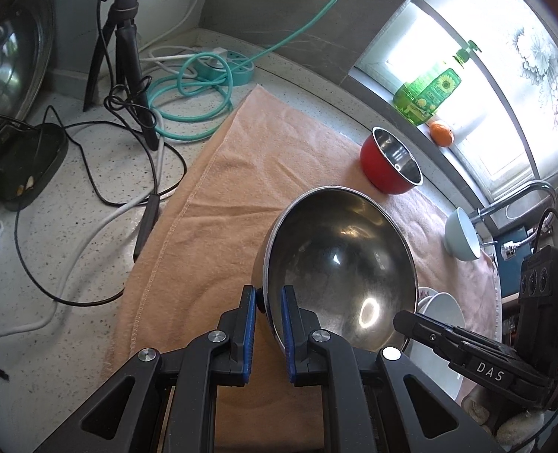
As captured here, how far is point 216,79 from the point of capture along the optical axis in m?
0.32

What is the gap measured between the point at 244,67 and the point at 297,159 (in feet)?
0.79

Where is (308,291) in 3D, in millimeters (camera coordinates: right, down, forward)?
(23, 50, 170)

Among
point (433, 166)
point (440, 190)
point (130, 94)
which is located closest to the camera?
point (130, 94)

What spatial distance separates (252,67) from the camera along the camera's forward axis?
1.184ft

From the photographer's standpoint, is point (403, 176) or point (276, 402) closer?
point (276, 402)

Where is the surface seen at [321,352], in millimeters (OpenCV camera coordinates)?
(15, 44, 71)

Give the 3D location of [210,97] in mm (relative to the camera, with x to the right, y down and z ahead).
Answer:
(-109, -212, 321)

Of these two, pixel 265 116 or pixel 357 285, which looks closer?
pixel 357 285

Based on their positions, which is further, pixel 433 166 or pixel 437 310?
pixel 433 166

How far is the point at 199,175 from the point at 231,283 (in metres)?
0.11

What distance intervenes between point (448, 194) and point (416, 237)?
38.4 centimetres

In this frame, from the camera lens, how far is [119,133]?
0.23m

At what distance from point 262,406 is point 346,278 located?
0.443 feet

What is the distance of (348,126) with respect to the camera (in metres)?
0.45

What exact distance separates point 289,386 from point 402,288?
13.4 cm

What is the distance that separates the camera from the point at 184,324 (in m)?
0.16

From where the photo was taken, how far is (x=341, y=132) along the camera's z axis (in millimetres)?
426

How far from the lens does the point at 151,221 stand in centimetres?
18.9

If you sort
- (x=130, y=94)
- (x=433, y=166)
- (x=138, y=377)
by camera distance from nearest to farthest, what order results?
1. (x=138, y=377)
2. (x=130, y=94)
3. (x=433, y=166)

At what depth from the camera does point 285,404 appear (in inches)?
6.32

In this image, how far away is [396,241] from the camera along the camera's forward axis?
0.19 meters

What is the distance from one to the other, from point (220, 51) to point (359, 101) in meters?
0.32
